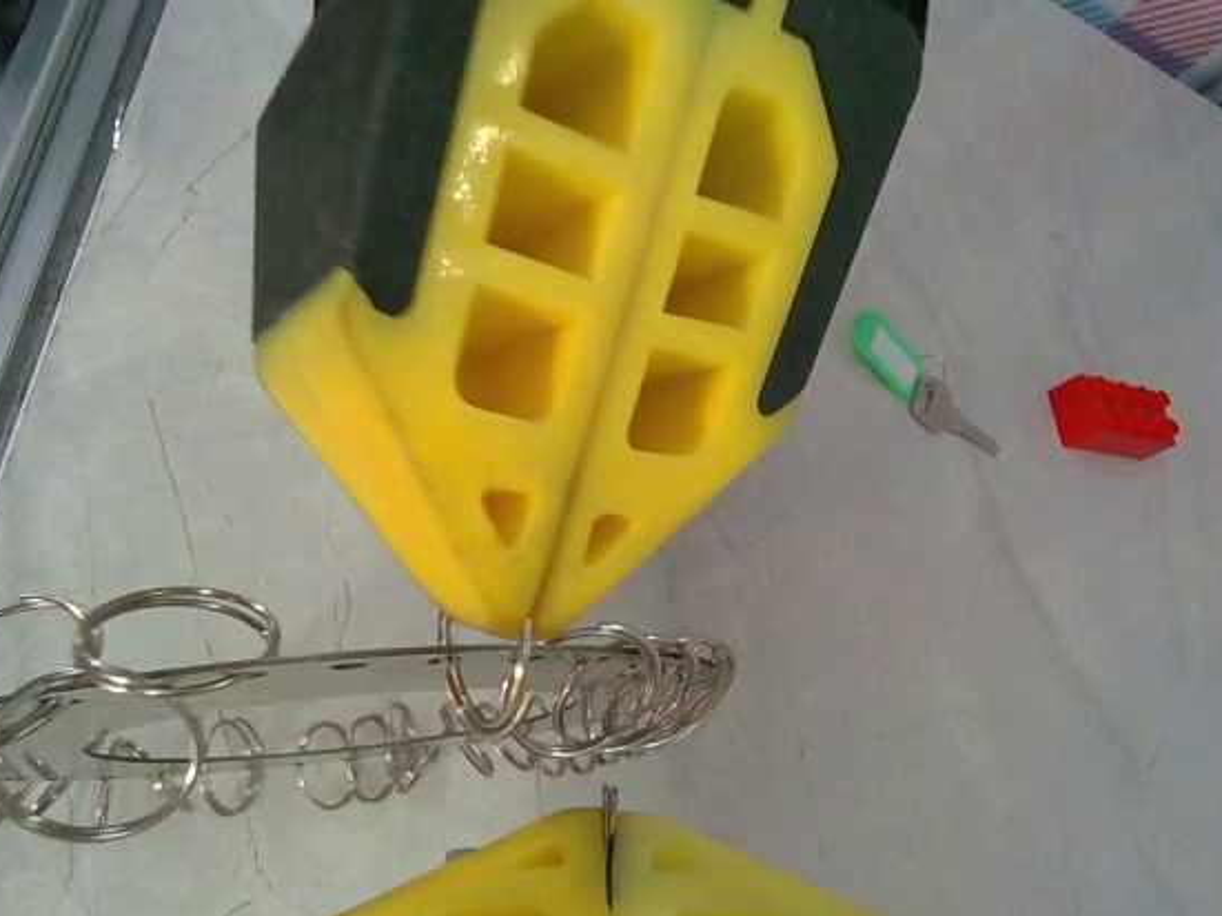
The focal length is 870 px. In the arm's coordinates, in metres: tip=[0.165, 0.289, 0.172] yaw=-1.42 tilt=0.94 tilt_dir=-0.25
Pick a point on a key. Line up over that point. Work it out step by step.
Key: at (932, 404)
Spot straight below the gripper: (316, 877)
Error right in the picture ≈ 0.246 m
Error up in the picture ≈ 0.198 m
Picture right, in the arm's axes = (cos(yaw), sin(yaw)) = (cos(-1.42), sin(-1.42)) = (0.150, -0.989)
Picture up, in the arm's axes = (-sin(yaw), cos(yaw)) = (0.989, 0.150)
Move = error right · picture right + error up · picture up = 0.246 · (0.150, -0.989) + 0.198 · (0.989, 0.150) = (0.233, -0.214) m
Goal = tip + move = (0.165, 0.289) + (0.233, -0.214) = (0.398, 0.075) m
Distance to move = √(0.233² + (-0.214)²) = 0.316 m
Lined up before moving (within 0.02 m)? 0.316 ≥ 0.02, so no
